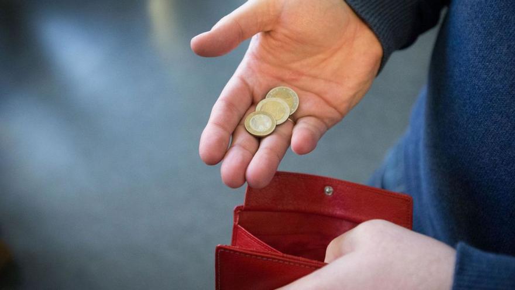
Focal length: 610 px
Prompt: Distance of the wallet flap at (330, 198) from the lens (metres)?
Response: The camera is 0.438 m from the wallet flap at (330, 198).

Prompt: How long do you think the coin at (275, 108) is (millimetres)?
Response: I'd say 25 mm.

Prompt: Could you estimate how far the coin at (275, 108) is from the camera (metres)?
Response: Roughly 0.464 m.

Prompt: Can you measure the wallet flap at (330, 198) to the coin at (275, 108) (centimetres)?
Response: Estimated: 8.1 cm.

